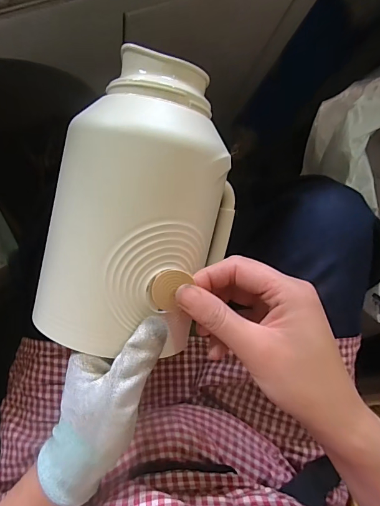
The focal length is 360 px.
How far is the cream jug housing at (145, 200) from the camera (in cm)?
29.5
